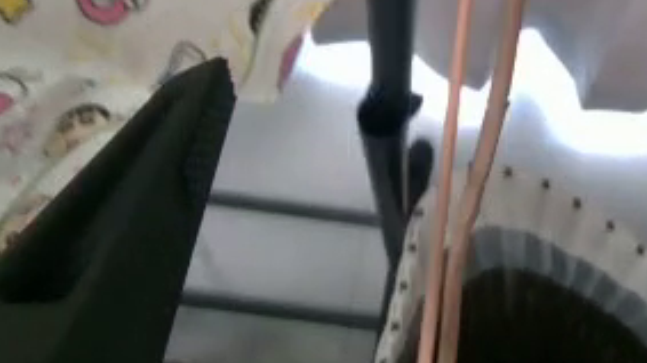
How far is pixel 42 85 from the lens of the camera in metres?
0.461

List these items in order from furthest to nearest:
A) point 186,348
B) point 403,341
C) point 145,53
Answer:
point 186,348 > point 403,341 > point 145,53

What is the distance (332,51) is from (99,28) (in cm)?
73.5

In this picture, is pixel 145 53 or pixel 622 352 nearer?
pixel 145 53

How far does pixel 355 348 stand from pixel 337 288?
0.285 ft

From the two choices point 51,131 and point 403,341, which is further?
point 403,341

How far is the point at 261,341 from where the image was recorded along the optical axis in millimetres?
1111

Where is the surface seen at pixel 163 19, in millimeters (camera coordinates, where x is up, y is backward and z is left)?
(99, -458, 95)

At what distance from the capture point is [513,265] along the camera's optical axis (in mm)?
936

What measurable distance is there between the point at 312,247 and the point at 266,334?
0.444ft

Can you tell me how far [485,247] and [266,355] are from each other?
1.272 feet

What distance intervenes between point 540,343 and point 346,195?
1.154 ft

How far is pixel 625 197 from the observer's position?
1.081 meters

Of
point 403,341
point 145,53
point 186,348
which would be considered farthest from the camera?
point 186,348

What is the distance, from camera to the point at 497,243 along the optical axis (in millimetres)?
865

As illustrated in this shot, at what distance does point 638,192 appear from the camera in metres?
1.078

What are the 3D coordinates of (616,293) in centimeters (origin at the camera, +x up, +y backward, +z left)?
(-12.9, -81.9, -33.0)

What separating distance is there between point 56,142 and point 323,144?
63.4 centimetres

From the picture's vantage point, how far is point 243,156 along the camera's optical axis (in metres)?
1.148

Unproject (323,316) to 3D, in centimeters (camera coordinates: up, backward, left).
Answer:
(-18.9, -109.8, -0.3)

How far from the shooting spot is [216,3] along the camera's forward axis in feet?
1.556

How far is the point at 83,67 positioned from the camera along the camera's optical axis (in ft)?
1.489

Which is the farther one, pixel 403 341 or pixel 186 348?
pixel 186 348
